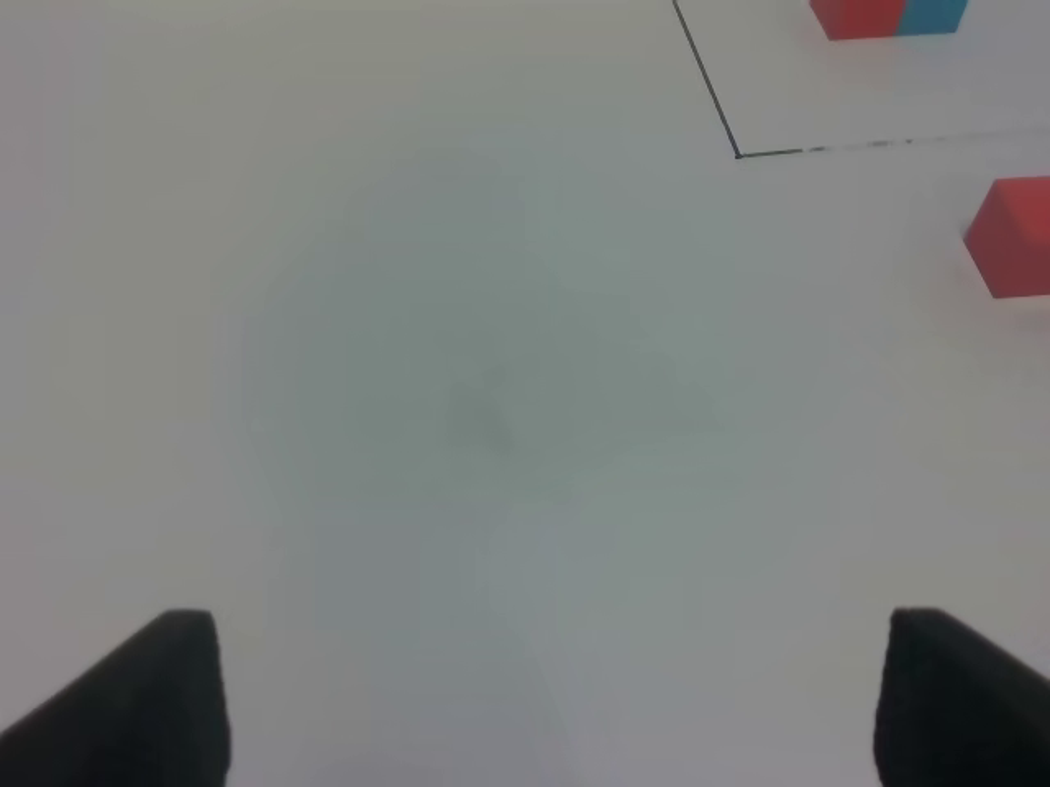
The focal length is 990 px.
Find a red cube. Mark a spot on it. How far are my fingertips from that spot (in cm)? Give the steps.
Where the fingertips would meet: pixel (561, 642), depth ≈ 12.4 cm
Red cube: pixel (1013, 238), depth ≈ 45.5 cm
Forward = object depth - fingertip depth = 45.5 - 12.4 = 33.1 cm
Right of the fingertips ≈ 21.3 cm
Down from the fingertips ≈ -10.3 cm
Straight-line distance = sqrt(forward^2 + right^2 + down^2) = sqrt(33.1^2 + 21.3^2 + (-10.3)^2) = 40.7 cm
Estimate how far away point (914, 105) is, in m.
0.555
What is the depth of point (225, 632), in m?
0.110
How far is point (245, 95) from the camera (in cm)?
52.8
